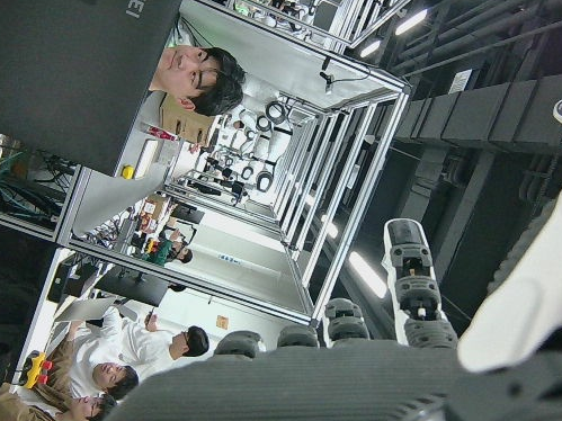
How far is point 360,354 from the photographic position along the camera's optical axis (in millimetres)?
113

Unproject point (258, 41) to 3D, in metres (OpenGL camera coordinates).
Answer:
(-0.107, 0.812, -2.510)

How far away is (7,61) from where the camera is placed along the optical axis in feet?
2.387

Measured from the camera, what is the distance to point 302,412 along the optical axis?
111 millimetres

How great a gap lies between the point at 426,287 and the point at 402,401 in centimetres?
14.4

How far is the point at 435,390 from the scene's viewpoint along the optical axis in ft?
0.322

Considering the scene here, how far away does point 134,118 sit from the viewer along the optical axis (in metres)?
0.738

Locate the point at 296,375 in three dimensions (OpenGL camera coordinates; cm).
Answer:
(0.3, -3.6, -11.4)

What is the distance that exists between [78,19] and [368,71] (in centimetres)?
169.5

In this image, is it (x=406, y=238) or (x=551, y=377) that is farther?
(x=406, y=238)

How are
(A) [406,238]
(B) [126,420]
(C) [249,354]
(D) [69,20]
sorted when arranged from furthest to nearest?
(D) [69,20] > (A) [406,238] > (C) [249,354] > (B) [126,420]

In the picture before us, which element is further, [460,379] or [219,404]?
[219,404]

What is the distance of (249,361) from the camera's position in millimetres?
166

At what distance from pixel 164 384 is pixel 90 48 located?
66.6 centimetres

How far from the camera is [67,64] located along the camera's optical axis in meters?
0.724

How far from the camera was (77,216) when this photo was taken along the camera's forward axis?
2261mm

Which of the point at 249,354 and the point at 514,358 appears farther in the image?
the point at 249,354

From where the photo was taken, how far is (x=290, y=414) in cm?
13.2

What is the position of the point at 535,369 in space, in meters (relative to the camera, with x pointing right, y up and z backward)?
(0.041, -0.026, -0.083)

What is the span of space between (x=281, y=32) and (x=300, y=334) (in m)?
2.170

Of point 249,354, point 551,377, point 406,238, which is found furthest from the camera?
point 406,238

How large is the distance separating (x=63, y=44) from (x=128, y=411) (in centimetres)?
69.1

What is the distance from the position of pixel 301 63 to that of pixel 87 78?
2056 millimetres
